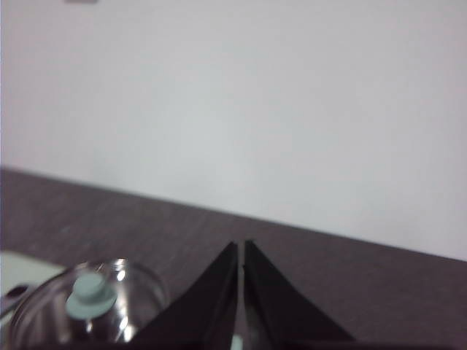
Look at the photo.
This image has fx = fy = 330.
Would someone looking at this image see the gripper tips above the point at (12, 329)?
Yes.
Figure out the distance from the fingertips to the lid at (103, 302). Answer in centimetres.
Roughly 27.9 centimetres.
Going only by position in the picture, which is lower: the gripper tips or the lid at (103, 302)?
The lid at (103, 302).
